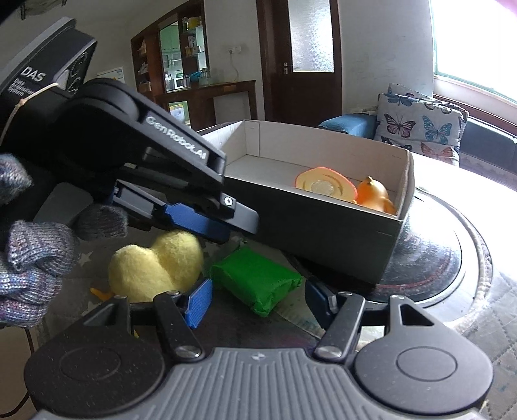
- Suppose the robot spins its wrist half a turn around the camera's viewing axis. Would the round black hotplate at x=424, y=264 then appear left or right of the yellow plush toy at x=141, y=273?
= left
- If the left half of the photo were blacked out, could you still see the round black hotplate at x=424, y=264?
= yes
- Sliding the yellow plush toy at x=141, y=273 straight sideways in the image until it meets the green packet at x=259, y=282, which direction would it travel: right or left?
= right
- Suppose someone pokes the box at x=349, y=238 so it slides right in the picture; does it go away from the centre or toward the centre of the frame?
= away from the centre
- If the camera pans right, does the box at x=349, y=238 leave the frame earlier or later than whatever is at the centre right now?
= later
